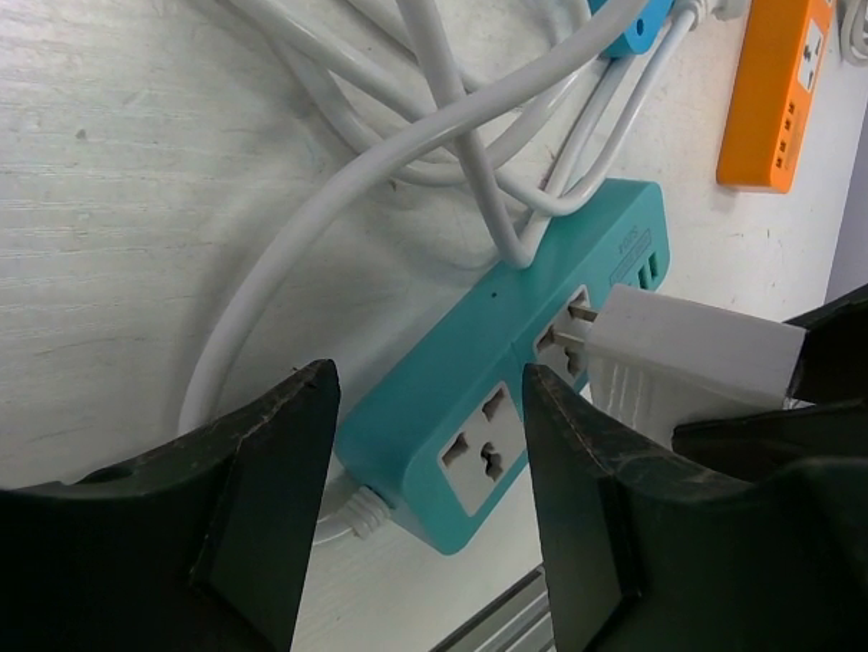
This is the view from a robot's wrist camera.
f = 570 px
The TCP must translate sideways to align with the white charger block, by 68 mm right.
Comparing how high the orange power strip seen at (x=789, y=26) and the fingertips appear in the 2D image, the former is higher.
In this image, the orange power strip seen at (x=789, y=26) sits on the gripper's right.
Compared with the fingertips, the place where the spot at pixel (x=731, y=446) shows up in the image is lower.
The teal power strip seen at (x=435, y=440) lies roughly 21 mm from the fingertips.
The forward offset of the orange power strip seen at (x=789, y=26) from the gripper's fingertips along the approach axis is 244 mm.
